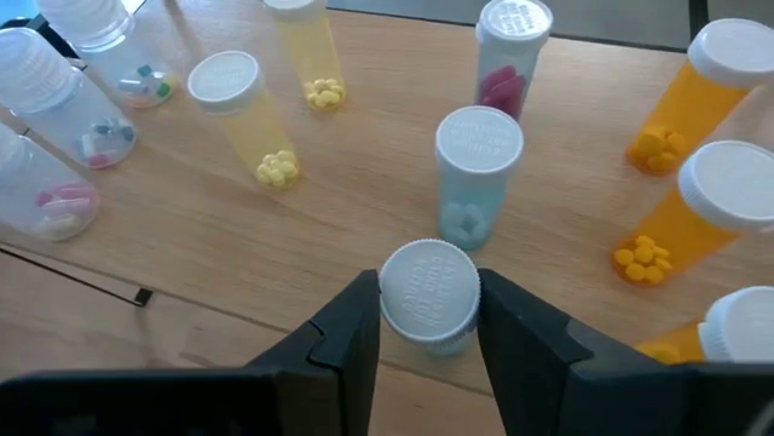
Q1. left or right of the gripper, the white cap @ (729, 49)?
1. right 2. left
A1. 1

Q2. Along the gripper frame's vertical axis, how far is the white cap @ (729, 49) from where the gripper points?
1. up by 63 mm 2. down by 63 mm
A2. 1

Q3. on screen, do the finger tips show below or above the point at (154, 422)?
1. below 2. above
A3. 2

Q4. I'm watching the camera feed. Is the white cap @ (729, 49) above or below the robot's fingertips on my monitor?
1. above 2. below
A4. 1

